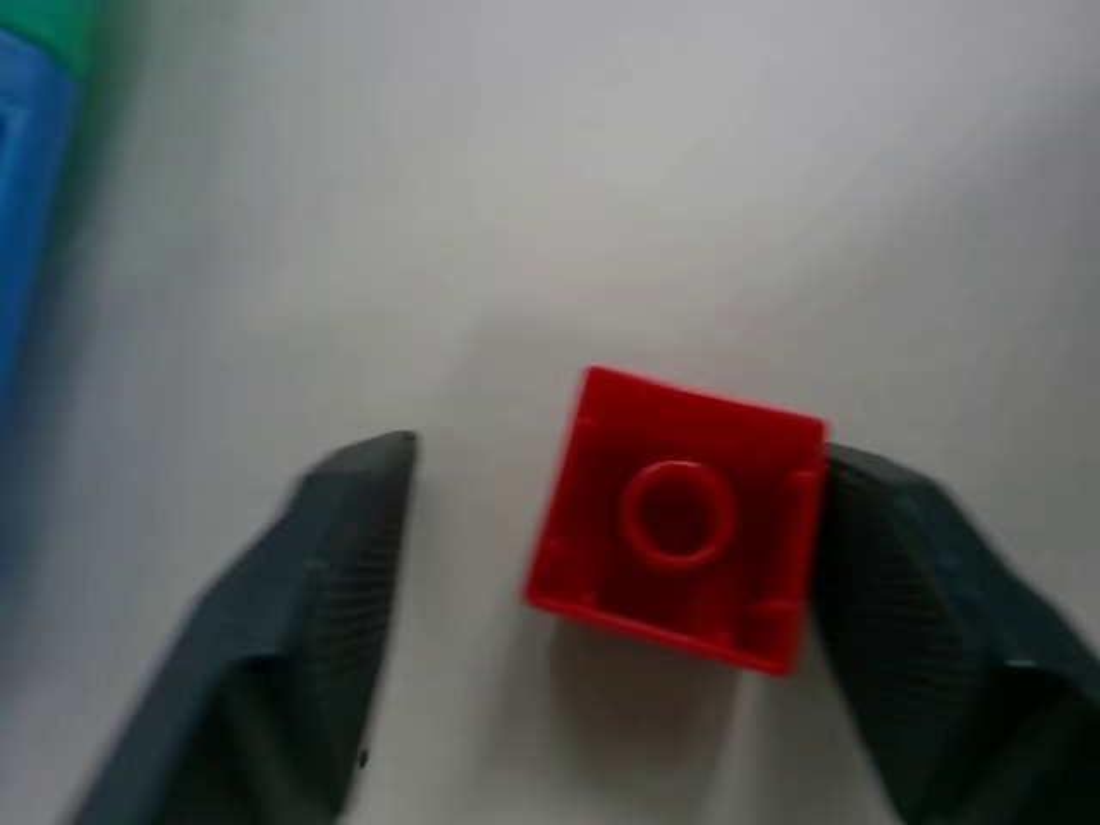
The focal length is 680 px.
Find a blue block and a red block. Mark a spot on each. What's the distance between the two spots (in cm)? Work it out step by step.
Blue block: at (40, 93), depth ≈ 11.3 cm
Red block: at (678, 537), depth ≈ 9.5 cm
Offset in the image plane ≈ 12.6 cm
Depth offset = 11.3 - 9.5 = 1.8 cm
Total distance = √(offset in the image plane² + depth offset²) = √(12.6² + 1.8²) = 12.7 cm
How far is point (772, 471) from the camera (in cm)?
8.9
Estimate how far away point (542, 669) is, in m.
0.099
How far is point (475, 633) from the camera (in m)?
0.101
